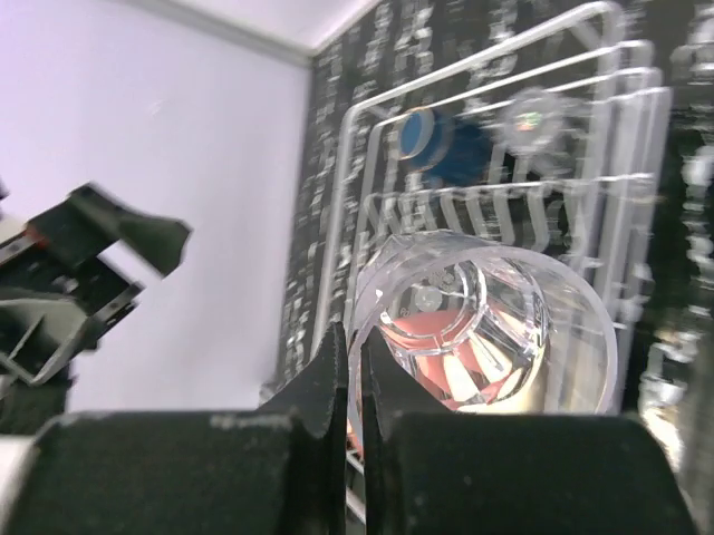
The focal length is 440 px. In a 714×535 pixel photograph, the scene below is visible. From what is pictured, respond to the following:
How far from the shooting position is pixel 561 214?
38.3cm

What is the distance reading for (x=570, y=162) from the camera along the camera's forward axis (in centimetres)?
32.0

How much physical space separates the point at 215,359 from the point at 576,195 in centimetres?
76.8

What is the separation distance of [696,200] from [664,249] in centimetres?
3.8

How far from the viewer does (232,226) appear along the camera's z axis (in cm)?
91.0

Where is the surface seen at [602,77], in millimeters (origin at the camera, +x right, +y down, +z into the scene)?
(203, -164, 363)

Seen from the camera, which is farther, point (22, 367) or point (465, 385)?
point (22, 367)

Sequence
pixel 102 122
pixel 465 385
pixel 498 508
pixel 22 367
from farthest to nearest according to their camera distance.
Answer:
pixel 102 122, pixel 22 367, pixel 465 385, pixel 498 508

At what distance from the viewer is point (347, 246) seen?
2.309 ft

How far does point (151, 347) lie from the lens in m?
0.844

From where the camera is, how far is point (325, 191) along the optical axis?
0.796m

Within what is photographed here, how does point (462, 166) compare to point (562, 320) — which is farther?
point (462, 166)

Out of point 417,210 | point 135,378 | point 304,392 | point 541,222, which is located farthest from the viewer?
point 135,378

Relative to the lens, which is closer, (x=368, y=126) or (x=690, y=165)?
(x=690, y=165)

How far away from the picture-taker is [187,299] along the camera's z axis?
34.39 inches

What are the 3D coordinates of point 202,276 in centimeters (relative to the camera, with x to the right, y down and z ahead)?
(-32.2, 1.0, 88.5)

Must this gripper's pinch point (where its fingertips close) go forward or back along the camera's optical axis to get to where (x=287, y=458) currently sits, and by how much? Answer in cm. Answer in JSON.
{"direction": "back", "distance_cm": 11.2}

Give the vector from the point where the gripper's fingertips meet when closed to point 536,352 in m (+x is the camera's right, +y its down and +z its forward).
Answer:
(0.064, 0.009, 0.006)

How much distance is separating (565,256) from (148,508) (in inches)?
15.69

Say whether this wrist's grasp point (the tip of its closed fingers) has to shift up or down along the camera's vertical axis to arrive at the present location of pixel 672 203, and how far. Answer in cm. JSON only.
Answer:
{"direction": "up", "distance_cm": 6.9}

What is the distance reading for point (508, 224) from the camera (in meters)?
0.433

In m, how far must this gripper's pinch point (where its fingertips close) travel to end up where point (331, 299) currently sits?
0.585

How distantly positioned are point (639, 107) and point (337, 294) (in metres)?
0.488

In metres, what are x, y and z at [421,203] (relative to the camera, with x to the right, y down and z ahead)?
(0.076, -0.087, 0.555)

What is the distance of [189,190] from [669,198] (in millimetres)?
794

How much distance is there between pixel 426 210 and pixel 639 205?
0.254 m

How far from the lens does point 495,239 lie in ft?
1.462
